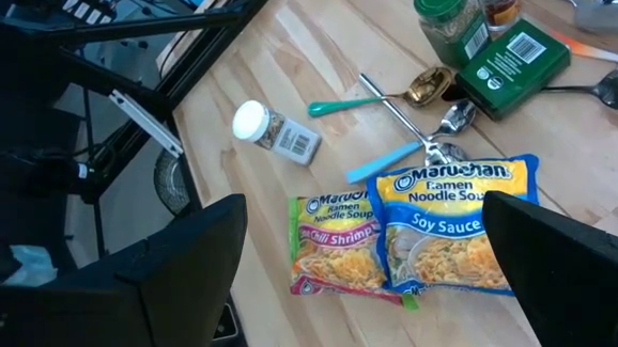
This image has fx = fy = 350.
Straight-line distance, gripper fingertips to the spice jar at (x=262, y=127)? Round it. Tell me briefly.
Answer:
approx 28 centimetres
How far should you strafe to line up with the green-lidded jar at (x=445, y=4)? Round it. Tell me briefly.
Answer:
Estimate: 7 centimetres to the right.
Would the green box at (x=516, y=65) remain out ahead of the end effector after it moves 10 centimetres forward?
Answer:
Yes
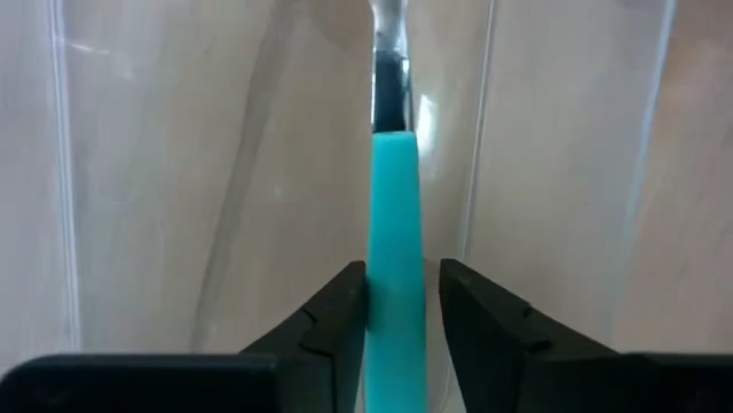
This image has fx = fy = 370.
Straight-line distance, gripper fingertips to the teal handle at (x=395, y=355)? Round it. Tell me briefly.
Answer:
approx 2 centimetres
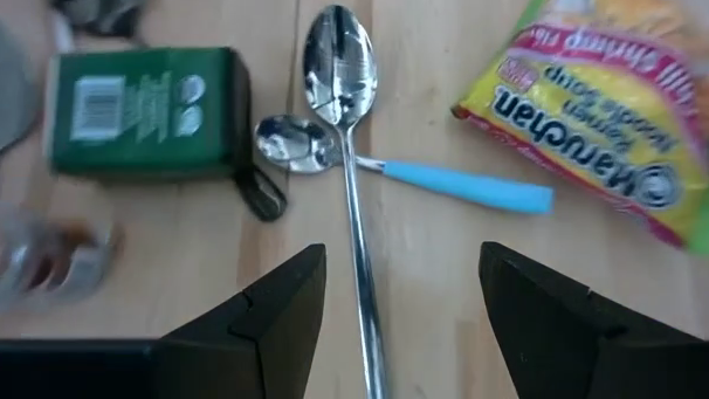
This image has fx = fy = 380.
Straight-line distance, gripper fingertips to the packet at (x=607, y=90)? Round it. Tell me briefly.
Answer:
approx 14 centimetres
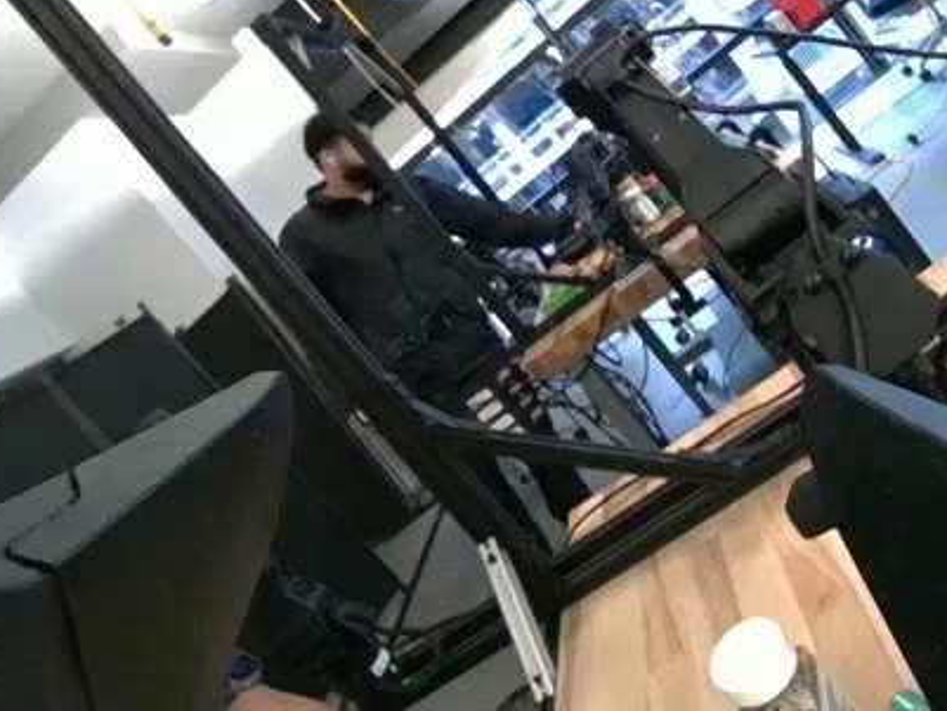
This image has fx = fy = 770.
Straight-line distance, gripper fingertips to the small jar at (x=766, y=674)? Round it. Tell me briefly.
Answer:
approx 35 centimetres
